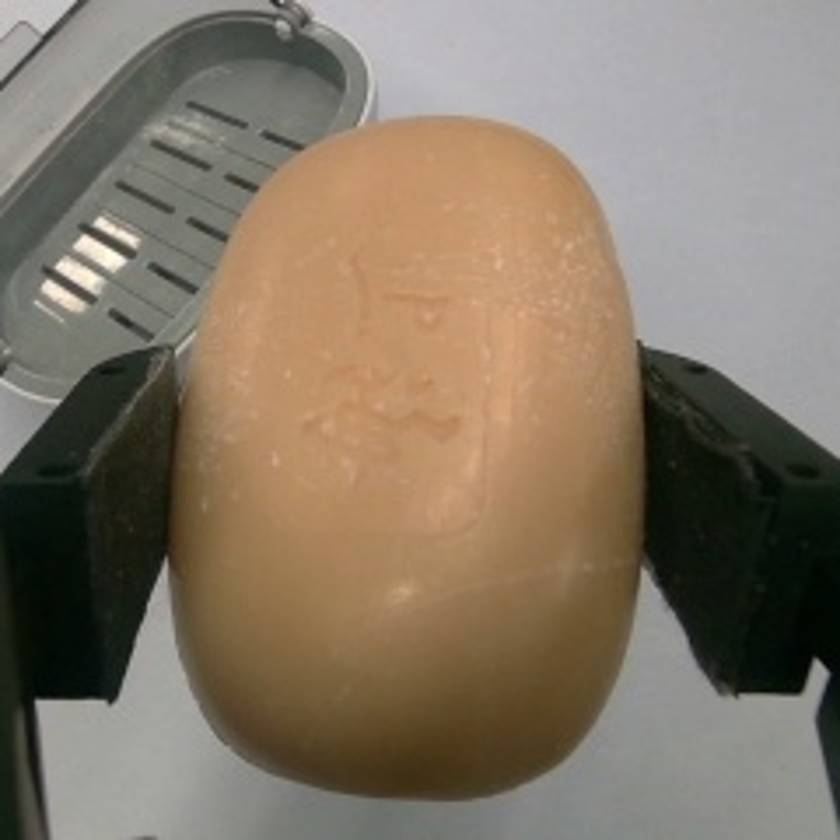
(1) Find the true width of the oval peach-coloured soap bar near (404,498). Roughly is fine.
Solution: ~2in.
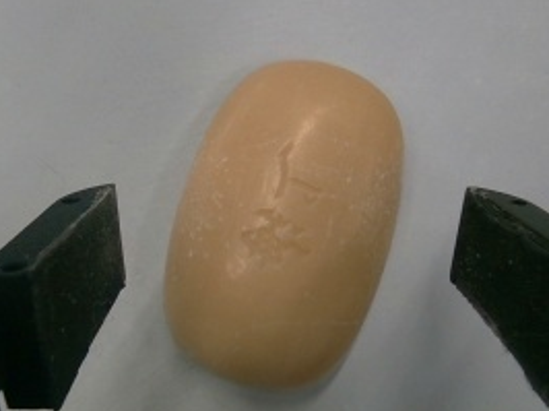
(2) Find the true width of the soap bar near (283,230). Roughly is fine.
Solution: ~2in.
